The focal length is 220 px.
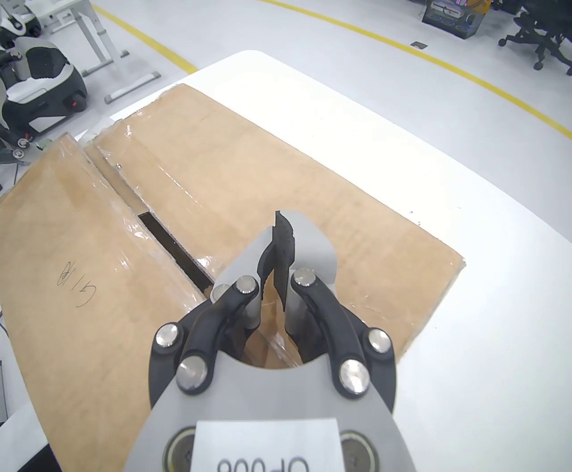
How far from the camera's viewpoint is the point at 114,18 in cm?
244.1

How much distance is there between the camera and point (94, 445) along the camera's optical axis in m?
0.098

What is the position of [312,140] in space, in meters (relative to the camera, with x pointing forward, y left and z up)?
(0.407, -0.067, 0.174)

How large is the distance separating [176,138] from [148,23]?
3330 millimetres

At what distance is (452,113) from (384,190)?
4.963 feet

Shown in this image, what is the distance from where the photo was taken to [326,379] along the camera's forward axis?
0.193ft

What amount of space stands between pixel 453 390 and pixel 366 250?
239 millimetres

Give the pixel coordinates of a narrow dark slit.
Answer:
[173,251]

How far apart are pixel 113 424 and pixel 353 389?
4.99 inches

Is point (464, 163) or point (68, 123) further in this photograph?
point (68, 123)

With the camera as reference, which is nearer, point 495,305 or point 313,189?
point 313,189

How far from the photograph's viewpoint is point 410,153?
1.218 feet

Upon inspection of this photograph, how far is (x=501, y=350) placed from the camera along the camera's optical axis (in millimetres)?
232

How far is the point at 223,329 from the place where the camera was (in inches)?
2.85

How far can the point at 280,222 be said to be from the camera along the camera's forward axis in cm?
11.3

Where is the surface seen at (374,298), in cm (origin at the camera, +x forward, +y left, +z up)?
(11.7, -5.4, -3.8)

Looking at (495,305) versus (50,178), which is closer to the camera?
(50,178)

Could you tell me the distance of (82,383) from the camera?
0.110 m
